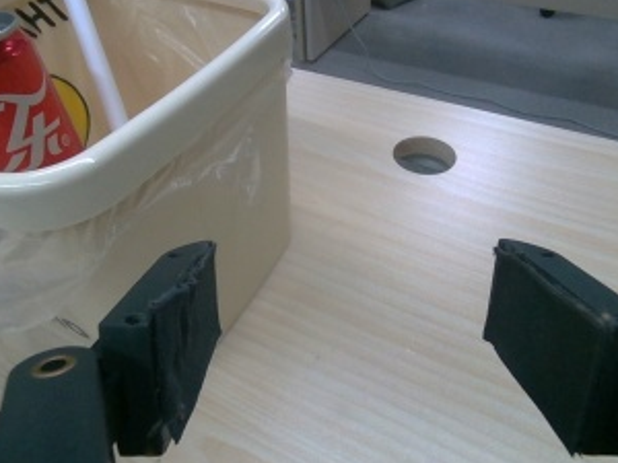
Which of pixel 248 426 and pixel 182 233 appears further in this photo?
pixel 248 426

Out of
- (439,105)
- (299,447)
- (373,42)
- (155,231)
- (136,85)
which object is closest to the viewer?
(155,231)

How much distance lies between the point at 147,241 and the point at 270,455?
120mm

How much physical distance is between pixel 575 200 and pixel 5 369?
0.379 meters

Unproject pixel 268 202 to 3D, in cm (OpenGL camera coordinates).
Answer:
(-2.2, 1.6, -24.6)

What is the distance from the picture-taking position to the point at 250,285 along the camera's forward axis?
10.27 inches

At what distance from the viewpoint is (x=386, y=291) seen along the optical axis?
27.2 centimetres

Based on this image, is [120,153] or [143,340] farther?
[120,153]

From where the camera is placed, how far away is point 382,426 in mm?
217

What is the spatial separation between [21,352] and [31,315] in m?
0.113

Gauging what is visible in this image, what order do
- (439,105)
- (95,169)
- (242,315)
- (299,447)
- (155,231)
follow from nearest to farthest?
(95,169), (155,231), (299,447), (242,315), (439,105)

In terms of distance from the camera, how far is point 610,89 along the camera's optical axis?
5.230ft

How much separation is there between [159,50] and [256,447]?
0.226m

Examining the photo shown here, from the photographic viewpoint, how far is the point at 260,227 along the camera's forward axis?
0.812ft

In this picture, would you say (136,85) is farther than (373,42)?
No

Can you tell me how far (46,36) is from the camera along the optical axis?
254 millimetres

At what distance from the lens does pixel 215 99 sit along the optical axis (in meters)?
0.167

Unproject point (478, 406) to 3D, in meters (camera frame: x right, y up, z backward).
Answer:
(0.085, -0.088, -0.222)

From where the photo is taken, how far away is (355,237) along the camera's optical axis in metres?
0.302

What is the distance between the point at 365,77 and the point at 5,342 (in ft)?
5.346

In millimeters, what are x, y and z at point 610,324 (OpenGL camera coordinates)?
(45, -14, -66)

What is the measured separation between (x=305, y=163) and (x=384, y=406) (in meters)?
0.199

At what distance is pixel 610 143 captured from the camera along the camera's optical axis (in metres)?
0.363
